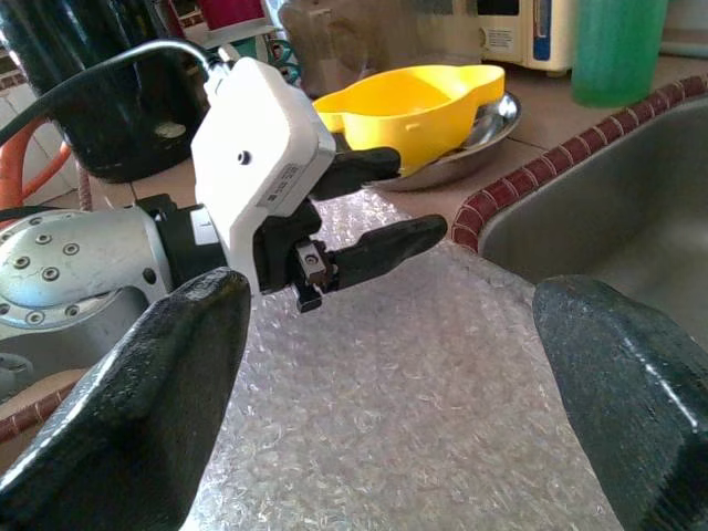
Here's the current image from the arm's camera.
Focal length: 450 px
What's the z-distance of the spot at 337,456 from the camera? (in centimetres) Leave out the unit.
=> 16.1
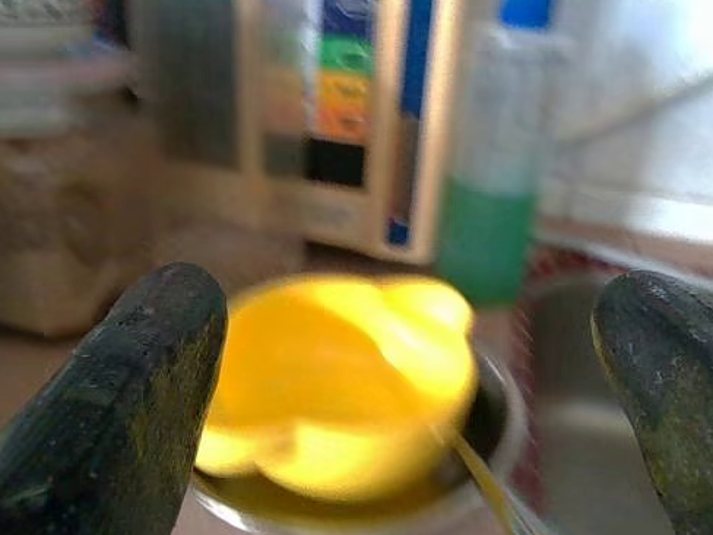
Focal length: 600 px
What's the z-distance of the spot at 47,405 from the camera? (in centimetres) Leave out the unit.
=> 6.4
